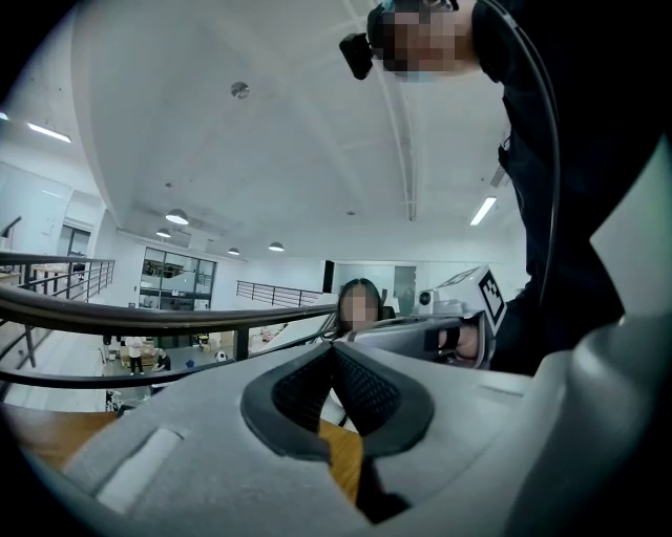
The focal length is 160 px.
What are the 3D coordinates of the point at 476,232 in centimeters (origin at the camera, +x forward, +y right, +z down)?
(386.0, 432.7, -103.0)

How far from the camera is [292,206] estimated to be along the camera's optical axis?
480.1 cm

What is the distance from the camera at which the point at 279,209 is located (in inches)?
194.24

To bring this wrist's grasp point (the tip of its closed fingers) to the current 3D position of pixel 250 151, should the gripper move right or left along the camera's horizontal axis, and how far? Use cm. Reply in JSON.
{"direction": "left", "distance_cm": 171.1}

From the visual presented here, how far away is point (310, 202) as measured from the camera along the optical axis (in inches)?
178.74

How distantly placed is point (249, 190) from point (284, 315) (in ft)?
14.670

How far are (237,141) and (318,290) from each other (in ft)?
16.712

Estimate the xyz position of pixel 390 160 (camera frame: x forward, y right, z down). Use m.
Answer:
(2.665, 1.076, -2.042)

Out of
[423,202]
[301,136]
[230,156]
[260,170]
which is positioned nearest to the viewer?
[301,136]

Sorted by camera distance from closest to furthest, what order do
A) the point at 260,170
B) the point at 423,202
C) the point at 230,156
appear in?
1. the point at 230,156
2. the point at 260,170
3. the point at 423,202

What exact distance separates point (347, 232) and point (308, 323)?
3.303 meters

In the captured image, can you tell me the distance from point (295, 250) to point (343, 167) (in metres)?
3.807

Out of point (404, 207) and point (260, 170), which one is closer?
point (260, 170)

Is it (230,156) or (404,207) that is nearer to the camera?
(230,156)

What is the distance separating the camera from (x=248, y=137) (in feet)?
7.375

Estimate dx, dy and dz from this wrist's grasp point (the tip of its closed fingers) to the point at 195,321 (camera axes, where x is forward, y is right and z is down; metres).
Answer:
(0.326, -0.495, 0.142)

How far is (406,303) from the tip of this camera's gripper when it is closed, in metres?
6.504

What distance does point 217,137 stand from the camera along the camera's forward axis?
6.941 ft

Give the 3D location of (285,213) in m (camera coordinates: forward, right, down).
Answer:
(5.200, -1.704, -1.815)

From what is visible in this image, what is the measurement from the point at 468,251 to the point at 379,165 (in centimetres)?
368.2

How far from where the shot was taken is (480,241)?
3784mm

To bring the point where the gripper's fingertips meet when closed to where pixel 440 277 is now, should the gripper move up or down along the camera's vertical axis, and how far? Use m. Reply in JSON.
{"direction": "down", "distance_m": 0.303}

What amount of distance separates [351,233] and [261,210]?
3184 millimetres

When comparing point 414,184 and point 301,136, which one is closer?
point 301,136

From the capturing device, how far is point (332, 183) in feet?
11.754

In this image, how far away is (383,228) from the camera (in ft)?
16.536

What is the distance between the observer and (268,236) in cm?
653.7
